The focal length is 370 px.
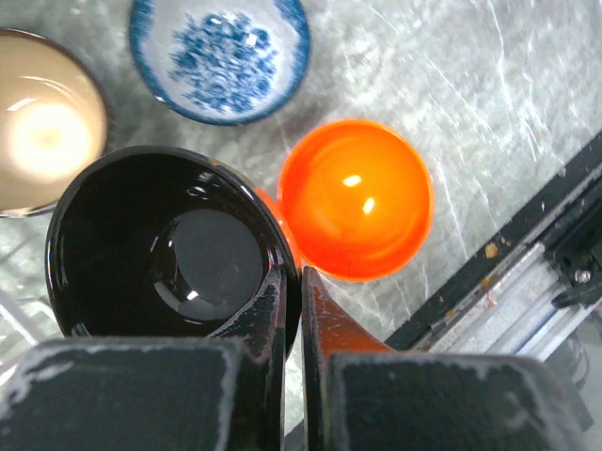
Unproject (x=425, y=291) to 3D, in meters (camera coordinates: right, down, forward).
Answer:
(0.111, 0.057, 0.326)

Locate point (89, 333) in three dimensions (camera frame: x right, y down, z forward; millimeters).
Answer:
(-93, 47, 161)

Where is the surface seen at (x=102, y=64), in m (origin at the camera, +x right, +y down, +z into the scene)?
(-0.151, -0.126, 0.279)

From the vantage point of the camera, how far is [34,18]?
0.271 m

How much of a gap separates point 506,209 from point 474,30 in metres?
0.170

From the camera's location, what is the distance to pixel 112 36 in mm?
281

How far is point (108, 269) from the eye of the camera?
0.566ft

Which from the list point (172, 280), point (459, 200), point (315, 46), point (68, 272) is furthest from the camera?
point (459, 200)

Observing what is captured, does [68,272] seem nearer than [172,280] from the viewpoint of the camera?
Yes

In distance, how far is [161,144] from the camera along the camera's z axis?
0.941ft

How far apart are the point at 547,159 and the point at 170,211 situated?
352 millimetres

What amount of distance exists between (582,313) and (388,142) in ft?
0.892

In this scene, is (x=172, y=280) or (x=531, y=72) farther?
(x=531, y=72)

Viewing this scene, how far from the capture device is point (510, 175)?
343mm

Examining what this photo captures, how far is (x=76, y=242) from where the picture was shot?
158mm

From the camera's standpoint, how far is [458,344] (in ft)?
1.086

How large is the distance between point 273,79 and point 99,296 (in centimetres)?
20.0

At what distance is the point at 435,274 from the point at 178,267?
9.08 inches

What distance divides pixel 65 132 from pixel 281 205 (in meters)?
0.171

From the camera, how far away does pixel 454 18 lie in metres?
0.335

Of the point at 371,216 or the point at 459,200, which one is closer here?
the point at 371,216

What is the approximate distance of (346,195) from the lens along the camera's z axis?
0.295m

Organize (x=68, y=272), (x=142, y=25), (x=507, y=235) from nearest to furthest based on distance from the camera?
(x=68, y=272) → (x=142, y=25) → (x=507, y=235)
